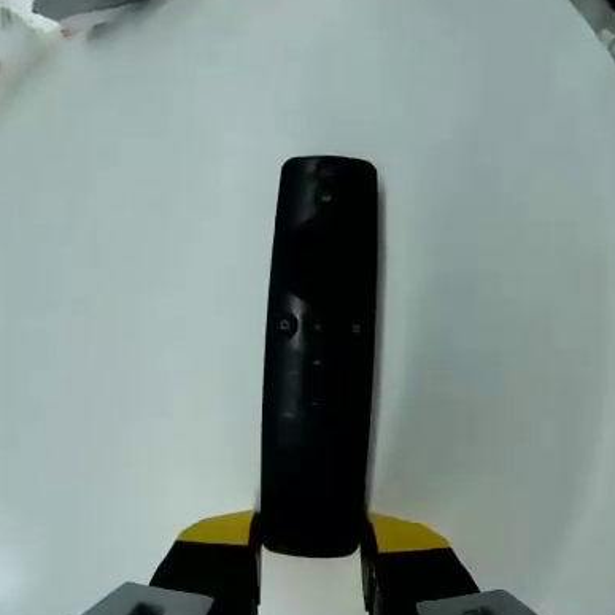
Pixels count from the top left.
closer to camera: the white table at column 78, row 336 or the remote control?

The remote control is closer to the camera.

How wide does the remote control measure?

Around 3.7cm across.

